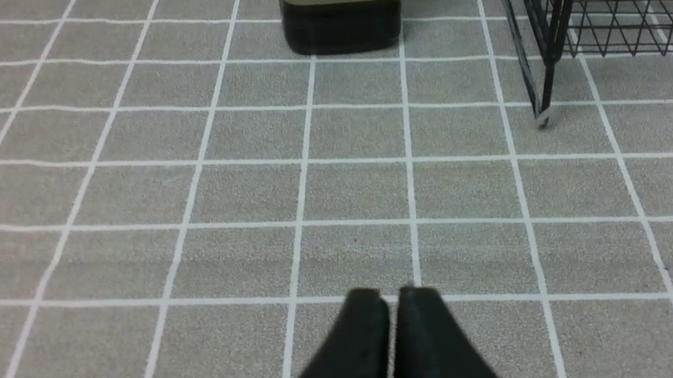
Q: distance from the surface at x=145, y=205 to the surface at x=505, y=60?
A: 20.1 cm or so.
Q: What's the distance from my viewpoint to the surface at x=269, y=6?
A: Somewhere near 44.5 cm.
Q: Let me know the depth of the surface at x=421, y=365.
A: It's 9.0 cm away.
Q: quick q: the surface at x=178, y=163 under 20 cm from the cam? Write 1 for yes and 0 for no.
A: 0
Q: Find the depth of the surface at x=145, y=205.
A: Approximately 33.2 cm.
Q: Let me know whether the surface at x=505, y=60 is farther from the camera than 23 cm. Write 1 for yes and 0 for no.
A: 1
